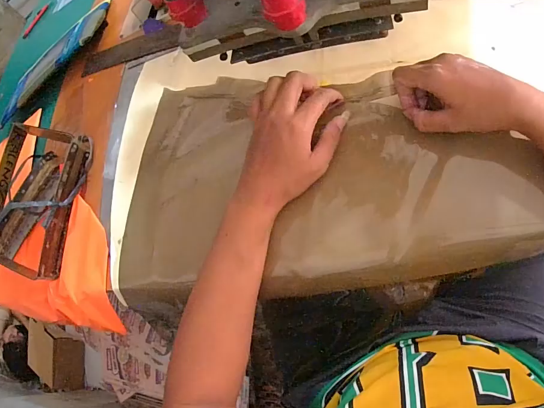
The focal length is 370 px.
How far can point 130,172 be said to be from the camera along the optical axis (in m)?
0.516

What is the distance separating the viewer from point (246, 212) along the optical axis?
37.5 centimetres

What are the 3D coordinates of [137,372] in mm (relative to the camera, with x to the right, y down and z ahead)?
(-470, 530, 1074)

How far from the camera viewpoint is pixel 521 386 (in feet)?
0.945

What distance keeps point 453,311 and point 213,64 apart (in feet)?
1.610

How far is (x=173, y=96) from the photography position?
1.727 ft

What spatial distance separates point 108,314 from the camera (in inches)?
20.35

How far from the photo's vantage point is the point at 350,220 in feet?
1.268

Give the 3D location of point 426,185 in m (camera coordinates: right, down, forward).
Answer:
(0.161, -0.020, 0.365)

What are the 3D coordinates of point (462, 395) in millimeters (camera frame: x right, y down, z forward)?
(173, 185, 285)

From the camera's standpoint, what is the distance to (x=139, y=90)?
1.855 feet

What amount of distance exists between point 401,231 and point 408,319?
15.6 cm

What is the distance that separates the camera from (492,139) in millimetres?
349

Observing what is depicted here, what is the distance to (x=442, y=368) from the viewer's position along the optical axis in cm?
32.6
